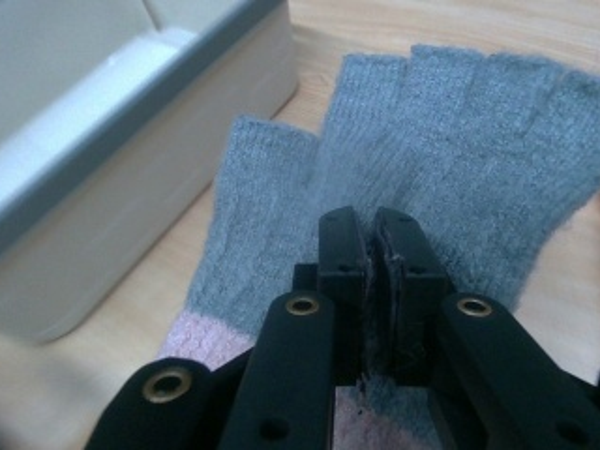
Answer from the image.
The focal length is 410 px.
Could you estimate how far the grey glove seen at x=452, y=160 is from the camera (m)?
0.102m
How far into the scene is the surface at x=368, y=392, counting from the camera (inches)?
3.2in
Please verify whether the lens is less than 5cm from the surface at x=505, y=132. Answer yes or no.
No
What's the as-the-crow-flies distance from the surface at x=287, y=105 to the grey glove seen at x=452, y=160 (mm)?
211mm
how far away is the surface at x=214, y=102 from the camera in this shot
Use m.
0.230m
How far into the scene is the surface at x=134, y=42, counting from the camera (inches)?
14.5in
